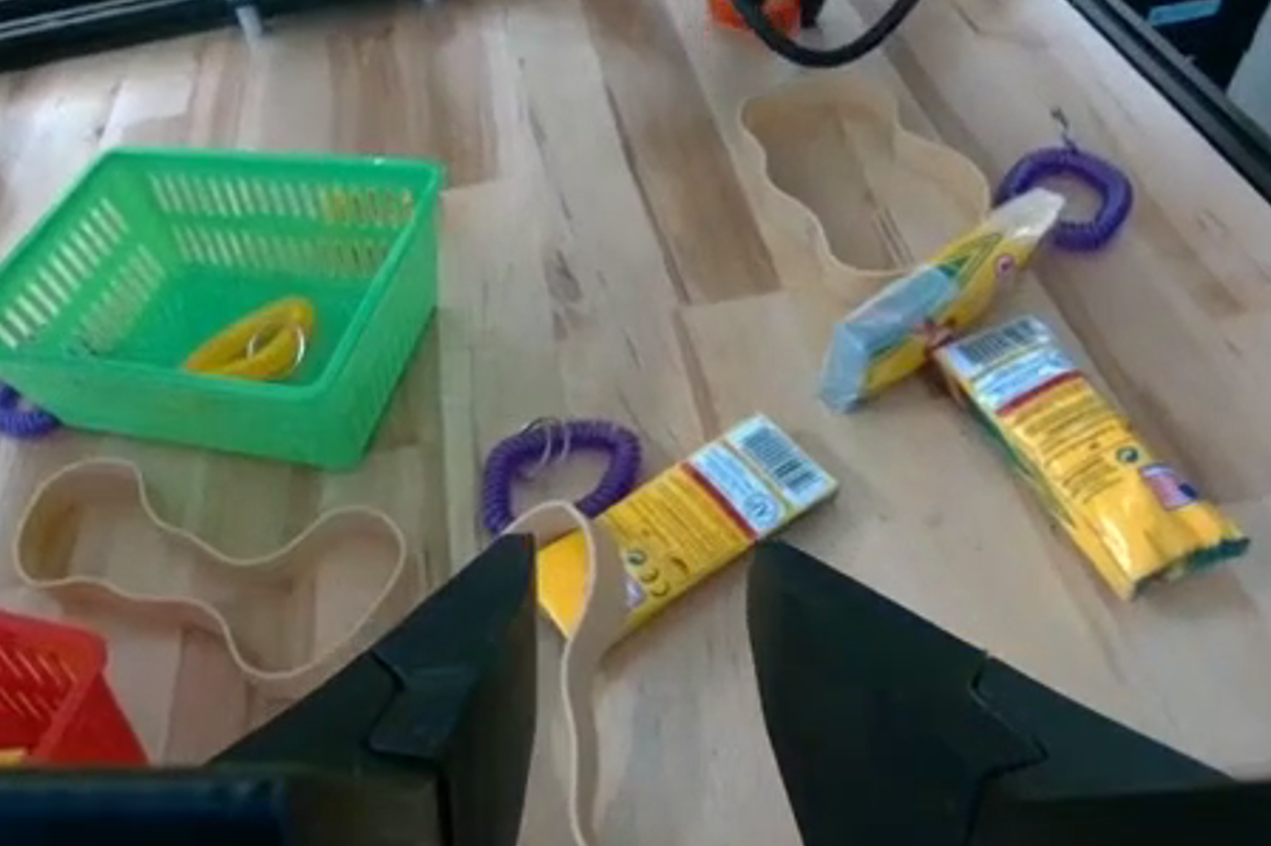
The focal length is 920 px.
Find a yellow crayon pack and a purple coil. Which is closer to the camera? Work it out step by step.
Yellow crayon pack: at (1133, 512), depth ~ 24.6 cm
Purple coil: at (546, 438), depth ~ 31.3 cm
Comparison: 24.6 < 31.3
Answer: yellow crayon pack
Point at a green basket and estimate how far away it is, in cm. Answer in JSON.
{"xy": [188, 231], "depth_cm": 38.6}
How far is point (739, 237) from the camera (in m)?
0.370
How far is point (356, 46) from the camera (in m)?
0.514
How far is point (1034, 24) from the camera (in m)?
0.434
